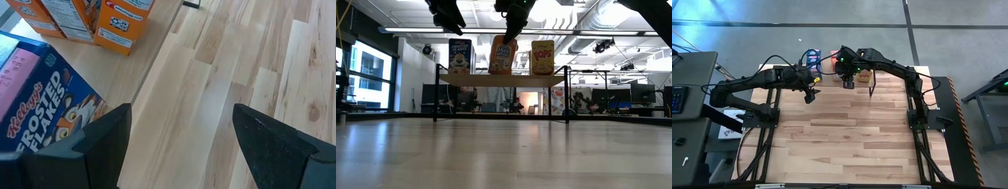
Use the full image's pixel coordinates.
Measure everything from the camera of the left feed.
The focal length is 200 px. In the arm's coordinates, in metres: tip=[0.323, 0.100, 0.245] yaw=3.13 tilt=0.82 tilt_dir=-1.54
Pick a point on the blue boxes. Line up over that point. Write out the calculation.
Blue boxes: at (15, 107)
Spot straight below the gripper: (181, 159)
Error right in the image ~ -0.089 m
Error up in the image ~ 0.002 m
Image right, in the arm's axes = (cos(yaw), sin(yaw)) = (cos(3.13), sin(3.13)) = (-1.000, 0.012)
Image up, in the arm's axes = (-sin(yaw), cos(yaw)) = (-0.012, -1.000)
Move = error right * image right + error up * image up = -0.089 * (-1.000, 0.012) + 0.002 * (-0.012, -1.000) = (0.089, -0.003) m
Target = tip + move = (0.323, 0.100) + (0.089, -0.003) = (0.412, 0.097) m
Length of the move = sqrt(0.089**2 + (-0.003)**2) = 0.089 m
Lined up to begin with (within 0.02 m)? 0.089 >= 0.02, so no
